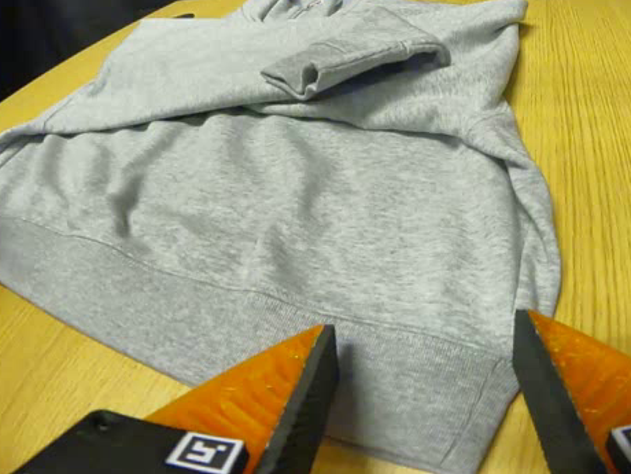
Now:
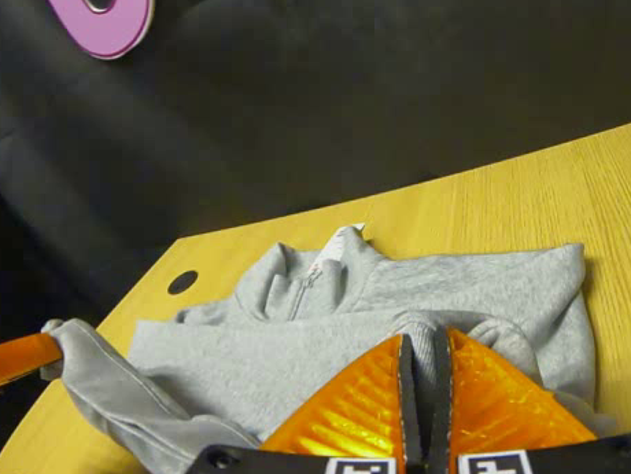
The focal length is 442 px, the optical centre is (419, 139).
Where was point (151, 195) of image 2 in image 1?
out of view
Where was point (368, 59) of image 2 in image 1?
out of view
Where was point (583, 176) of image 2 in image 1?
[540, 1]
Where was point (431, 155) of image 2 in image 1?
out of view
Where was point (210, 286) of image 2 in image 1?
[210, 15]
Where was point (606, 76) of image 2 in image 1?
out of view
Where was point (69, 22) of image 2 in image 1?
out of view
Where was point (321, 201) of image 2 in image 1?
out of view
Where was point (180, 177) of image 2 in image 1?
out of view
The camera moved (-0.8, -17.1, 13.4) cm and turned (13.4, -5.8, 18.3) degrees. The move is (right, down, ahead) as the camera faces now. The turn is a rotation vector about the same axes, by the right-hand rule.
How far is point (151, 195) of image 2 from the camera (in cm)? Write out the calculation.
Same point in image 1: out of view, so can't triangulate
Depth by eye: about 64.5 cm
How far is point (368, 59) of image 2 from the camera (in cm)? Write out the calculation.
Same point in image 1: out of view, so can't triangulate
Depth by eye: about 49.7 cm
